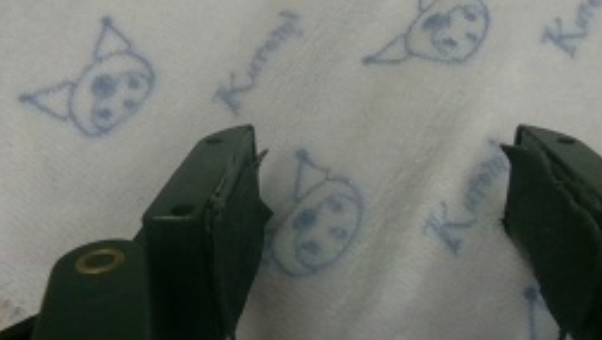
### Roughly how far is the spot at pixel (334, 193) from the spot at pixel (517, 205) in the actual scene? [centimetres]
3.9 cm.

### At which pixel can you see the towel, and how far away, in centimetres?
(381, 34), 13.5 cm

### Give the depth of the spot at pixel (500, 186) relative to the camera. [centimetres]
11.1 cm.

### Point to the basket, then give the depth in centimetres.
The camera can't see the basket from here.

